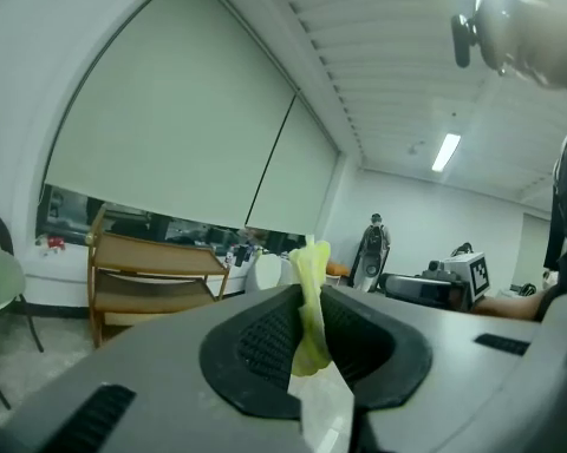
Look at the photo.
Input: Guess how far the point at (299, 229) is from the lens.
1. 1.51 m
2. 2.97 m
Output: 2
Input: depth from camera for the point at (365, 136)
1. 2.86 m
2. 5.38 m
Output: 1
Input: What's the range from the camera to the point at (330, 69)?
1. 1.66 m
2. 3.25 m
Output: 1
